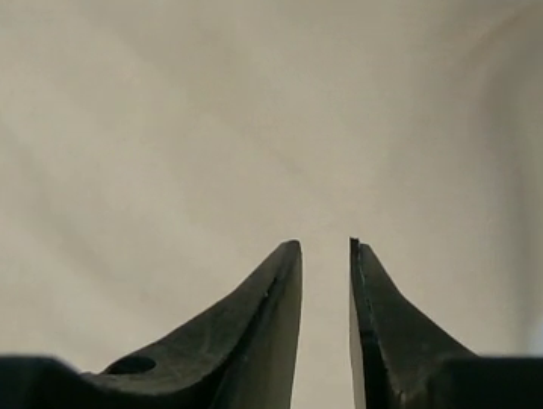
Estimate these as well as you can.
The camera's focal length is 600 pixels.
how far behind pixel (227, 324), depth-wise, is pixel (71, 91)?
9.2 inches
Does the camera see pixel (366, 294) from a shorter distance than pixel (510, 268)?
yes
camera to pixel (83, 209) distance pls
13.2 inches
